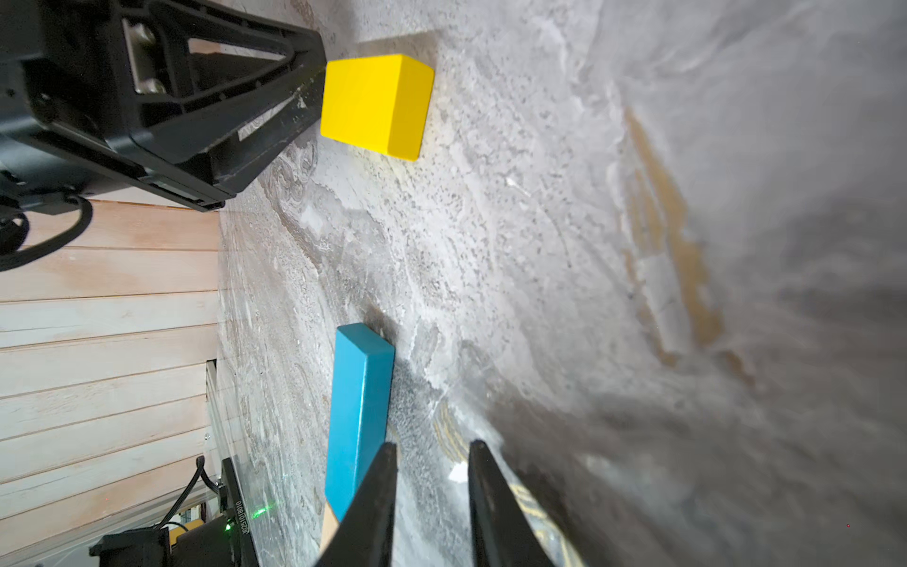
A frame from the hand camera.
Depth-wise, along the approach, the yellow block seen at (376, 89) lies in front of the fingers by 6.7 cm.
The separation between the fingertips and the light blue block seen at (363, 355) measures 5.1 cm.
On the wrist cam picture, the yellow block seen at (376, 89) is away from where the fingers aim, vertically, by 9.4 cm up.
To line the gripper up with the yellow block seen at (376, 89), it needs to move 2.2 cm left.
